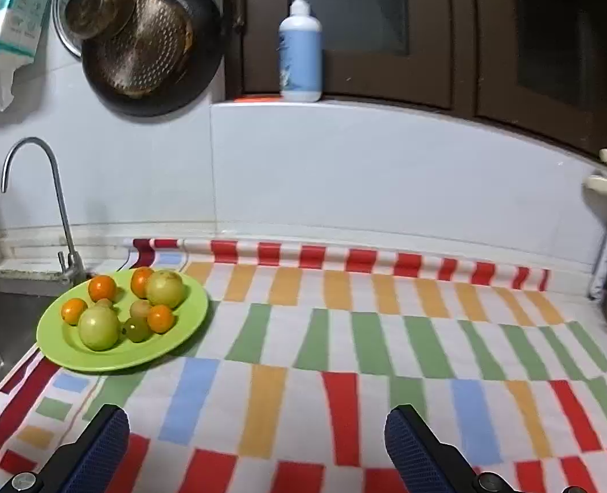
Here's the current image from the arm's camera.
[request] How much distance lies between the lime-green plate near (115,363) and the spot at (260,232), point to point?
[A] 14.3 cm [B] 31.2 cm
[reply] [B] 31.2 cm
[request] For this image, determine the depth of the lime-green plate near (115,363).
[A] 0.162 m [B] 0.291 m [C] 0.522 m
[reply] [B] 0.291 m
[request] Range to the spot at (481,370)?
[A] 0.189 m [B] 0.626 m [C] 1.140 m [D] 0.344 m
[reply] [D] 0.344 m
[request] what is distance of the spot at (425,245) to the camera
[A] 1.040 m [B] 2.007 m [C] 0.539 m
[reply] [C] 0.539 m
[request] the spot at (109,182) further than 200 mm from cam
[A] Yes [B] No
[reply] [A] Yes
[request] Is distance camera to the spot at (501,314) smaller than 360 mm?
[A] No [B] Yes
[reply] [A] No
